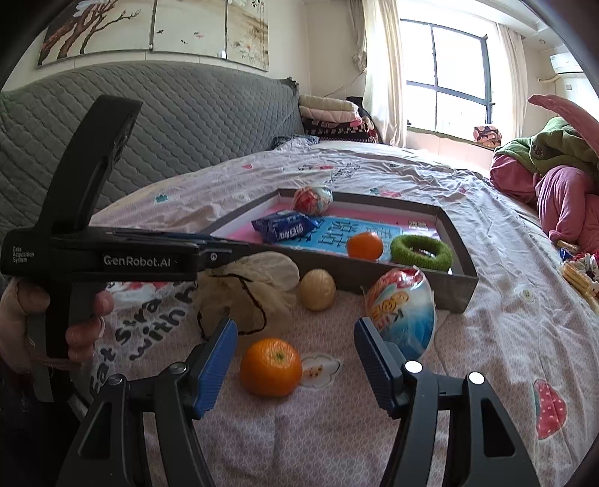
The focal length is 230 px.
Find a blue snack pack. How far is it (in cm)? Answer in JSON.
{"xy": [285, 229], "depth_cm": 28.3}
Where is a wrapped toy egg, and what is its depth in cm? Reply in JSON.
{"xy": [313, 200], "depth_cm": 34.0}
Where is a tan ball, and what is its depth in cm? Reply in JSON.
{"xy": [318, 289], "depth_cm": 17.9}
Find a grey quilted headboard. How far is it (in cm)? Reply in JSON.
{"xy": [169, 124], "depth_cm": 67.0}
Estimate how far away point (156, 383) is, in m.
0.062
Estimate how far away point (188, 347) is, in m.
0.160
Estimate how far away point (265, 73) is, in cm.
145.1
